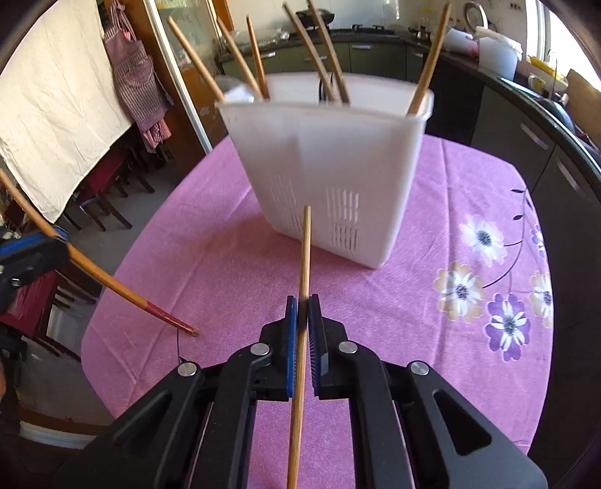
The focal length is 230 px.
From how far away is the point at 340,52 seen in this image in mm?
1096

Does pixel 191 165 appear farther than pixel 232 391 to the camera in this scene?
Yes

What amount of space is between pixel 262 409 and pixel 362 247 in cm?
16.5

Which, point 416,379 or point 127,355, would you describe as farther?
point 127,355

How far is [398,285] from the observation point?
20.4cm

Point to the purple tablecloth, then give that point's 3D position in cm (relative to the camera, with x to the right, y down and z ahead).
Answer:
(210,271), at (-9.9, 2.6, 24.8)

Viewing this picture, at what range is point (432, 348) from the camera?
0.540 ft

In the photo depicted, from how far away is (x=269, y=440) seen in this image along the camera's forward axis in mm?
144

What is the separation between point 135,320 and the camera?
22.6cm

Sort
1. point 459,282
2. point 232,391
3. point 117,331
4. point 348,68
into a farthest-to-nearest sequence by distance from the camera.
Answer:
point 348,68, point 117,331, point 459,282, point 232,391

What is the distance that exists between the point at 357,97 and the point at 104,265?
6.442ft

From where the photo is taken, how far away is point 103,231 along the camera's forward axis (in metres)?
1.572

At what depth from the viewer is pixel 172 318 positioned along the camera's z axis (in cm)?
17.4

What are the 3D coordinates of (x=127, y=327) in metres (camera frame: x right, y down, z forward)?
(-0.217, 0.100, 0.222)

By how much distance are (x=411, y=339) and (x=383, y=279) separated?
63 millimetres

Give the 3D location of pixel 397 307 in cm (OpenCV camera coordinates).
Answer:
(9.0, 5.4, 19.2)

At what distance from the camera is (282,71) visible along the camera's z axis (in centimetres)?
124.2

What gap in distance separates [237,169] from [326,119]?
10.77 inches

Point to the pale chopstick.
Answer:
[303,286]
